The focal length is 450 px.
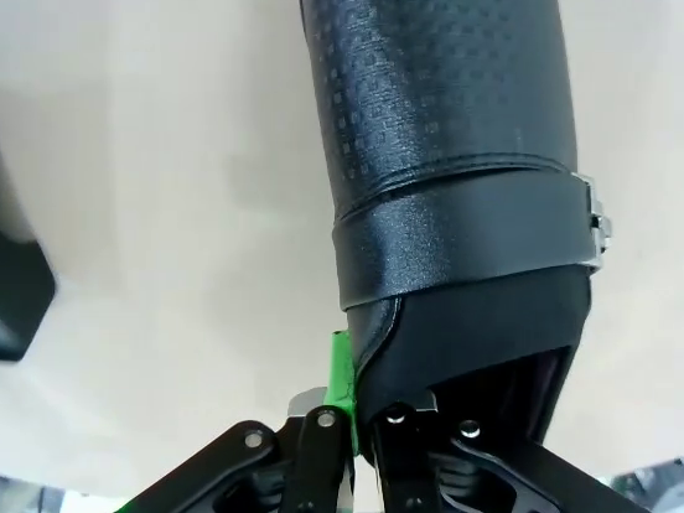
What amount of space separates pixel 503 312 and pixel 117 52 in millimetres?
226

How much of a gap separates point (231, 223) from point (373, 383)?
17.5 centimetres

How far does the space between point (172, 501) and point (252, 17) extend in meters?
0.202

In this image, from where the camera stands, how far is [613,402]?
32.2cm

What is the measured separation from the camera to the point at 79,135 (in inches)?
8.96

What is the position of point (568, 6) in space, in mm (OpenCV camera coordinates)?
(111, -125, 180)

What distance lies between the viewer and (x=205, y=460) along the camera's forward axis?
9.2cm

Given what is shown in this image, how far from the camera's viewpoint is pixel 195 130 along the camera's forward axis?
22.6 centimetres

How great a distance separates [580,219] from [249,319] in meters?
0.234

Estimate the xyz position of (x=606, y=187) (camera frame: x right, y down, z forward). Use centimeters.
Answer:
(15.4, -4.1, 22.9)

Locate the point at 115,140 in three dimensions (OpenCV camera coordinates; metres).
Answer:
(-0.129, -0.066, 0.229)

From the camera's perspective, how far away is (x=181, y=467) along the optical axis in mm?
89

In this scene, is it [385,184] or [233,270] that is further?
[233,270]

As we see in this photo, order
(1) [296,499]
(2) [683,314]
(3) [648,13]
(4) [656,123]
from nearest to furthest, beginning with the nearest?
(1) [296,499]
(3) [648,13]
(4) [656,123]
(2) [683,314]

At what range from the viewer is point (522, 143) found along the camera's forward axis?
0.089 meters

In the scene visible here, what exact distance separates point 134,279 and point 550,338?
264mm

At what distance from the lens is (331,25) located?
0.319ft

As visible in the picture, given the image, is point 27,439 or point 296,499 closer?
point 296,499

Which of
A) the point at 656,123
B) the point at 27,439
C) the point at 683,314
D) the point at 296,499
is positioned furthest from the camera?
the point at 27,439

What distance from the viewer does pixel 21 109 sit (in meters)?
0.218

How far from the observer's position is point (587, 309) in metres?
0.094

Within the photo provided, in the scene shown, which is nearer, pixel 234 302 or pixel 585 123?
pixel 585 123

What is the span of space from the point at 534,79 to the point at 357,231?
55mm
